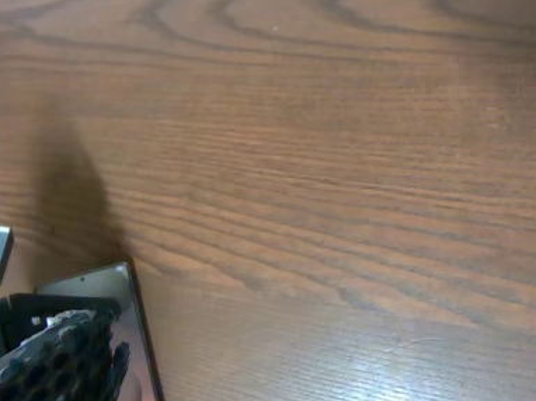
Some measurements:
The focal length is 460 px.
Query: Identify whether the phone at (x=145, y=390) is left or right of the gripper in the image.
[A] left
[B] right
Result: A
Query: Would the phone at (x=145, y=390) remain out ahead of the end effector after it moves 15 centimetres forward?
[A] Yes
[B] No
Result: A
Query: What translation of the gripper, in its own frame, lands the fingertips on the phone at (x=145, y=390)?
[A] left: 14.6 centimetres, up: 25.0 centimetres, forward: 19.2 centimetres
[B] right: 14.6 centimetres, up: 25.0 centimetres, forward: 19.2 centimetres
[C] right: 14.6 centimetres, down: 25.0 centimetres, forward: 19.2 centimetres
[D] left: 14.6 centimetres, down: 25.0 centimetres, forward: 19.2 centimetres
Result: D
